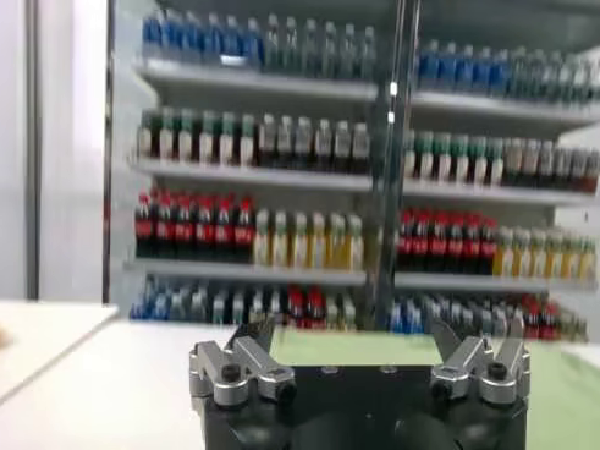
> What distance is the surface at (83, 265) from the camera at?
Approx. 222.9 centimeters.
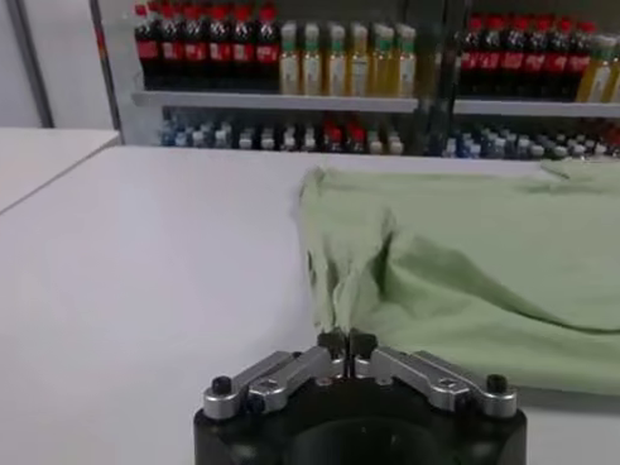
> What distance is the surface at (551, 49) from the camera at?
Approx. 125.9 centimeters.
